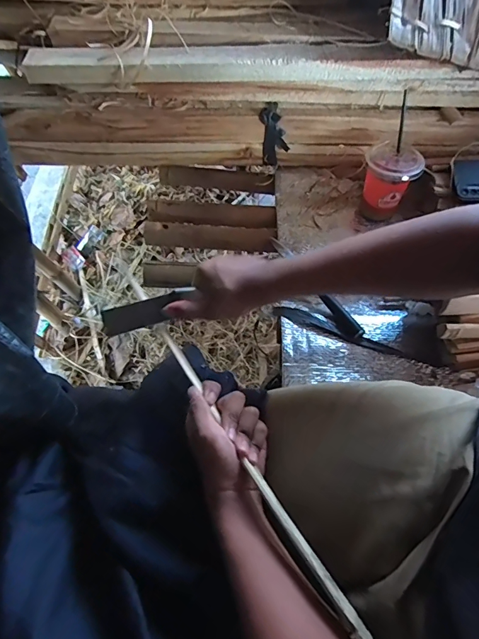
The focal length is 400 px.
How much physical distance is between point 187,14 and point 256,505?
727mm

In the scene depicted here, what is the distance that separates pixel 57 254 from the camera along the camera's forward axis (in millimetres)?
1231

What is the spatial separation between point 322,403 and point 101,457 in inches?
10.21

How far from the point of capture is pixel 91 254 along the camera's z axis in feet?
4.04

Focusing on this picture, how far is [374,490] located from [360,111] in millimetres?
579

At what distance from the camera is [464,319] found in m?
0.50

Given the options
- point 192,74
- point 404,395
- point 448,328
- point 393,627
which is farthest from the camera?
point 192,74

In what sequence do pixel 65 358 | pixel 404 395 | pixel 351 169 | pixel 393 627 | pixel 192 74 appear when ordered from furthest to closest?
1. pixel 65 358
2. pixel 351 169
3. pixel 192 74
4. pixel 404 395
5. pixel 393 627

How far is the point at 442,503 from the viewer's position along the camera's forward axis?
0.34m

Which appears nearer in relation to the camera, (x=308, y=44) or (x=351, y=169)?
(x=308, y=44)

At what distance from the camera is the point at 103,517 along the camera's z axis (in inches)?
16.49

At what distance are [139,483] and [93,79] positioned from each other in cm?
56.9

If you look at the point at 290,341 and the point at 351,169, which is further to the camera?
the point at 351,169

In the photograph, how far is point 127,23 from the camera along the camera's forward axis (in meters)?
0.60

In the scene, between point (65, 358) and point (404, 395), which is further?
point (65, 358)

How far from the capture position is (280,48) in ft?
1.96

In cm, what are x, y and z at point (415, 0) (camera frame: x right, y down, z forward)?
(23.0, -41.7, 52.4)

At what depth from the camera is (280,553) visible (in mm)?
368

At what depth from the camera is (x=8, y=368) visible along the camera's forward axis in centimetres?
43.3

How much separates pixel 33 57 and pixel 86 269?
0.69m

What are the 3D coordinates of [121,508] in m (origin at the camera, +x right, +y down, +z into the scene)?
(-0.125, 0.199, 0.423)

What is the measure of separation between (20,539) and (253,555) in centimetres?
23.9

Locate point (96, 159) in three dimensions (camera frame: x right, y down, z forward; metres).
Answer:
(-0.252, -0.282, 0.704)
